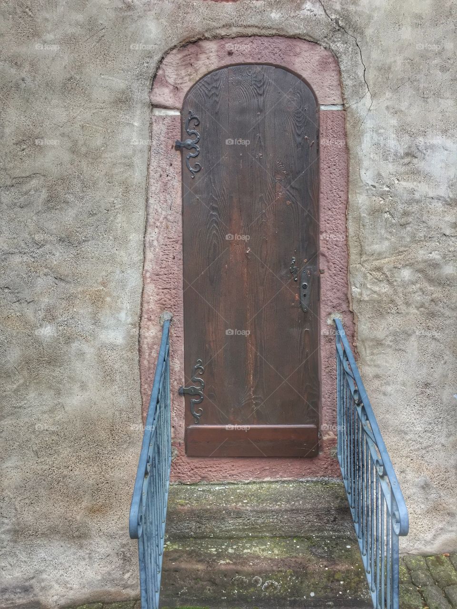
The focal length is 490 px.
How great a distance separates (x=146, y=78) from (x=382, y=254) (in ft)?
6.43

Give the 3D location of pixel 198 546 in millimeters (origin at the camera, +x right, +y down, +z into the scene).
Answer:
(-185, 1480, 2971)

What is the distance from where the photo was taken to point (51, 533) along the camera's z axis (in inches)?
128

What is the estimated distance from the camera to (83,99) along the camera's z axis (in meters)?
3.21

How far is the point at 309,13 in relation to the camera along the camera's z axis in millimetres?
3219

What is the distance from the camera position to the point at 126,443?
328cm

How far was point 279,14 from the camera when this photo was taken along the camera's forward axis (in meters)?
3.21

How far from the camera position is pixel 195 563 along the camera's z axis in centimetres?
289

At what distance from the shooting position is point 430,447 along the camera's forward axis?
3311mm

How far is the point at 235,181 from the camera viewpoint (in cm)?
331

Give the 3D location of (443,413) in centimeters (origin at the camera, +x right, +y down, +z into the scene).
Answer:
(146, 74, 331)

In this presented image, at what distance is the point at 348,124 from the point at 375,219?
0.66 m

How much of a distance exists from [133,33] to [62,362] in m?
2.23

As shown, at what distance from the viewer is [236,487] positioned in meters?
3.34

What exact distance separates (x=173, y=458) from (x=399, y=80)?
2973mm

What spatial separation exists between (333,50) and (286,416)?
8.17 feet

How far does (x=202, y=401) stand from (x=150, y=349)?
0.51 meters

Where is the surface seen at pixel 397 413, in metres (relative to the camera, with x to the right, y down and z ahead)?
(1.15, 0.74, 3.30)
